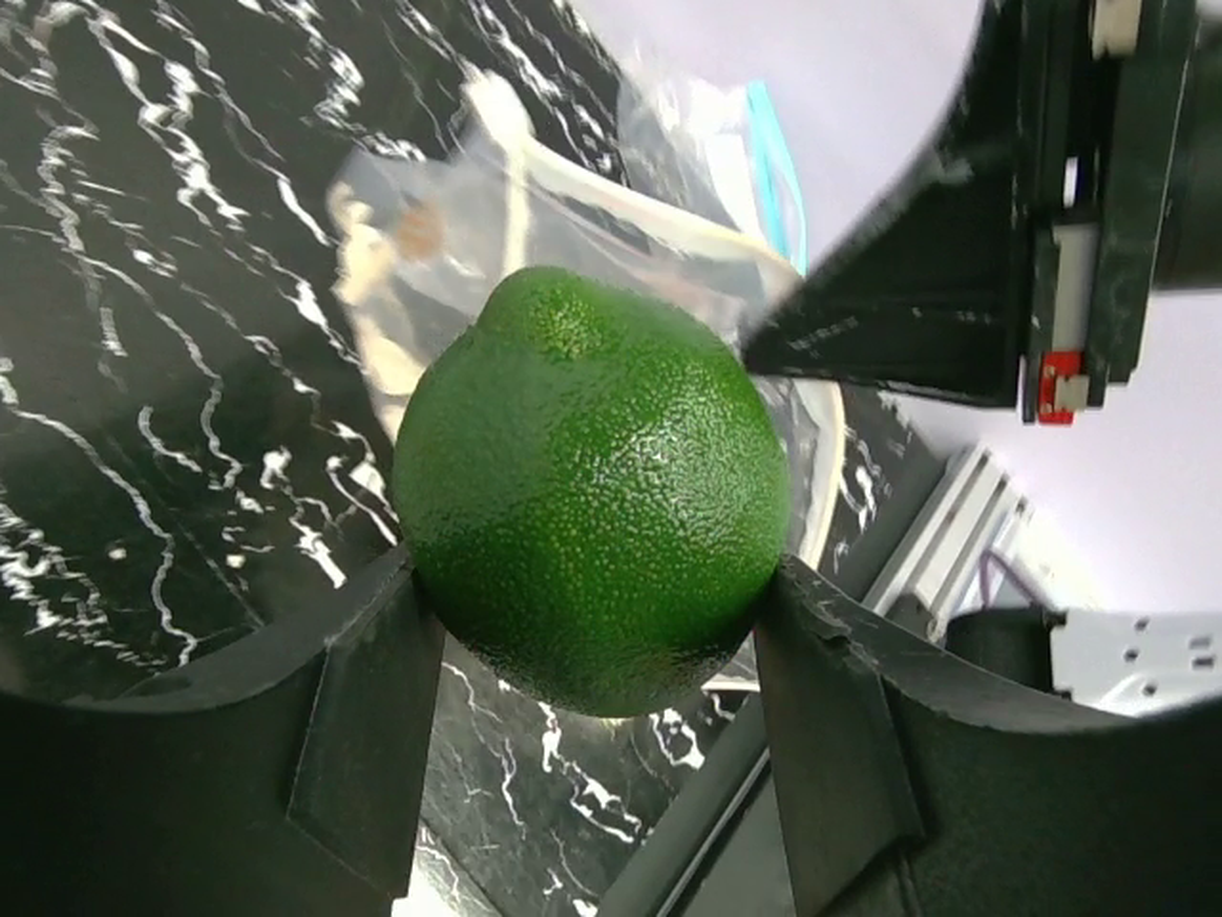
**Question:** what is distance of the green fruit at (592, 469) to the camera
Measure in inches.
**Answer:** 4.0 in from the camera.

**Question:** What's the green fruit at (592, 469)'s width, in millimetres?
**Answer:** About 62 mm.

